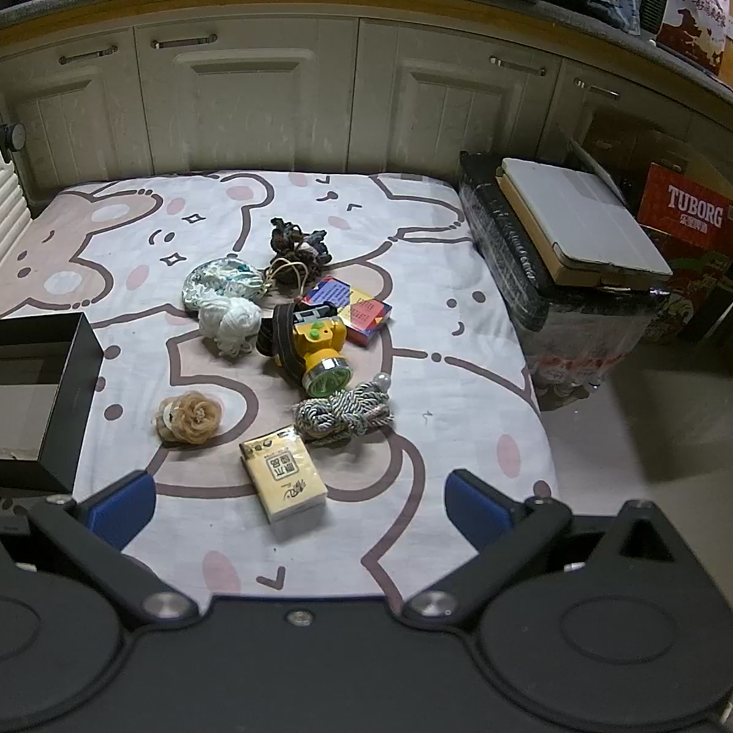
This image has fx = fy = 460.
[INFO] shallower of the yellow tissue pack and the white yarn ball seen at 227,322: the yellow tissue pack
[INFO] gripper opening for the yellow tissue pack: 5.4 centimeters
